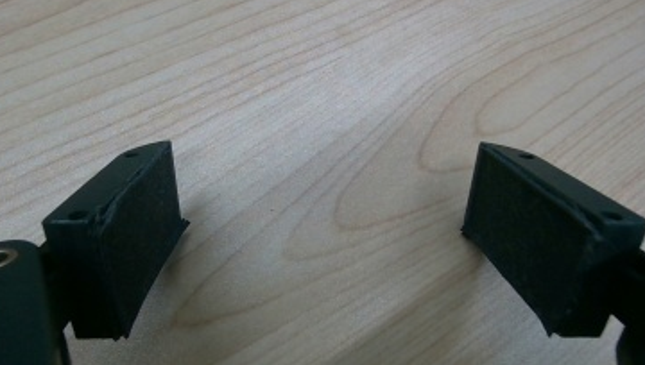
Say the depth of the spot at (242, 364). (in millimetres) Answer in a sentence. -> The depth of the spot at (242, 364) is 88 millimetres.
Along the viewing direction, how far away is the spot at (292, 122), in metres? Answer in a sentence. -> The spot at (292, 122) lies at roughly 0.115 metres from the camera.
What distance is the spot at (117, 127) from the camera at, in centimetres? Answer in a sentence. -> The camera sees the spot at (117, 127) at a depth of 11.1 centimetres.
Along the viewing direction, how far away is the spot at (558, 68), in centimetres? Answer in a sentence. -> The spot at (558, 68) is at a depth of 12.9 centimetres.
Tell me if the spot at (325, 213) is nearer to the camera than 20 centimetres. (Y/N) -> Y
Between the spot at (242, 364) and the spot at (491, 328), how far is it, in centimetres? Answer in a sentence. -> The spot at (491, 328) and the spot at (242, 364) sit about 6.0 centimetres from each other.
